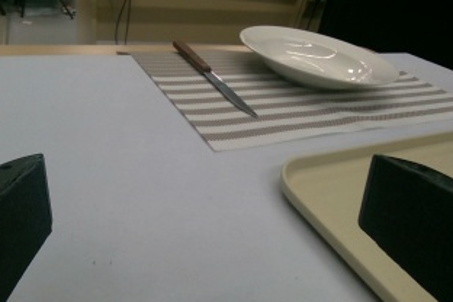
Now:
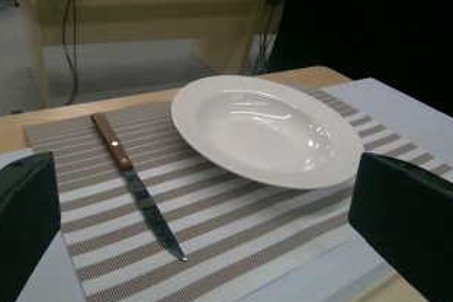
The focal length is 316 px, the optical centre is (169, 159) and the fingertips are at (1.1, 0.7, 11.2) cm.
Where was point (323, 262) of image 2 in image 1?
[364, 133]
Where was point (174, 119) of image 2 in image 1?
[245, 42]
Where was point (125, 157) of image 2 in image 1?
[205, 64]
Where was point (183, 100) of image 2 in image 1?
[249, 34]
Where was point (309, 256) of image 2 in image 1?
[354, 129]
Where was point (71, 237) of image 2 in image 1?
[172, 96]
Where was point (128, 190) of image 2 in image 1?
[209, 82]
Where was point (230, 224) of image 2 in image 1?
[289, 107]
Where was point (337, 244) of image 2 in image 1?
[376, 127]
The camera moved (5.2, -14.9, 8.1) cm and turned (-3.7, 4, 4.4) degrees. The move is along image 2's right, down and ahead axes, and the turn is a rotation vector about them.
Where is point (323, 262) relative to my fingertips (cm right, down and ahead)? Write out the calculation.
In image 1: (364, 133)
Lens distortion: small
With the camera's turn undone = (364, 133) rotated by (3.7, -4, -4.4) degrees = (333, 100)
Parallax in y = 100 - 262 = -162 px
Pixels from centre = 100 - 159 = -59 px
Depth = (focal length * move down - pixels from centre * move ahead) / parallax = (316 * (-14.9) - (-59) * 8.1) / (-162) = (-4708.4 - (-477.9)) / (-162) = -4230.5 / (-162) = 26.1 cm
Right of the camera = (x - centre x) * depth / focal length = (323 - 169) * 26.1 / 316 = 12.7 cm
Down from the camera = (y - centre y) * depth / focal length = (262 - 159) * 26.1 / 316 = 8.5 cm
From the fingertips = (right, down, depth) - fingertips = (12.7, 8.5, 26.1) - (1.1, 0.7, 11.2) = (11.6, 7.8, 14.9) cm
Between the fingers? no
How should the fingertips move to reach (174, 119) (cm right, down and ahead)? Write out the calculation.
In image 1: (245, 42)
Lens distortion: small
With the camera's turn undone = (245, 42) rotated by (3.7, -4, -4.4) degrees = (214, 15)
Parallax in y = 15 - 119 = -104 px
Pixels from centre = 15 - 159 = -144 px
Depth = (focal length * move down - pixels from centre * move ahead) / parallax = (316 * (-14.9) - (-144) * 8.1) / (-104) = (-4708.4 - (-1166.4)) / (-104) = -3542 / (-104) = 34.1 cm
Right of the camera = (x - centre x) * depth / focal length = (174 - 169) * 34.1 / 316 = 0.5 cm
Down from the camera = (y - centre y) * depth / focal length = (119 - 159) * 34.1 / 316 = -4.3 cm
From the fingertips = (right, down, depth) - fingertips = (0.5, -4.3, 34.1) - (1.1, 0.7, 11.2) = (-0.6, -5.0, 22.9) cm
Between the fingers? no
